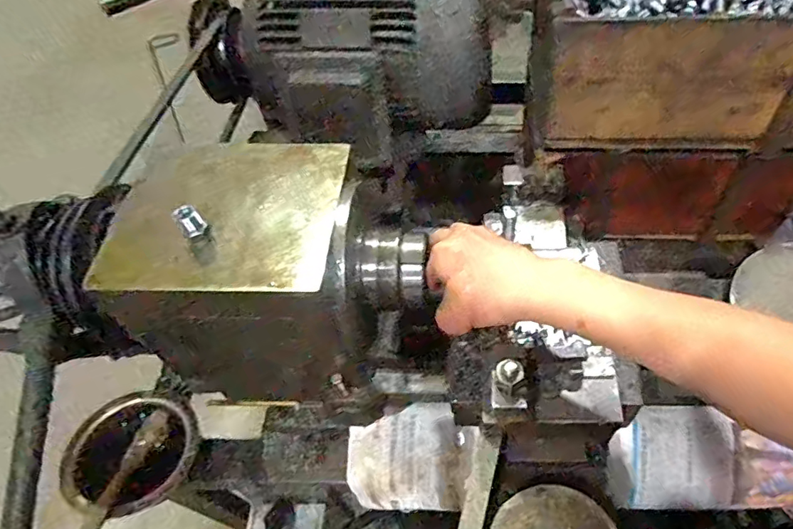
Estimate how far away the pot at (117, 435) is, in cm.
56.2
